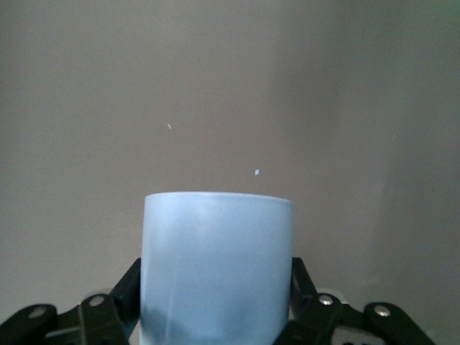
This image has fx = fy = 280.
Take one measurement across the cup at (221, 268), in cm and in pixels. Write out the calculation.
Physical size ≈ 6.5 cm
Opposite edges: (141, 268), (290, 268)
Apparent size = 290 - 141 = 149 px
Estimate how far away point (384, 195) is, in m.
0.444
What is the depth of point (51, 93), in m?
0.410
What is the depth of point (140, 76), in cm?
41.0
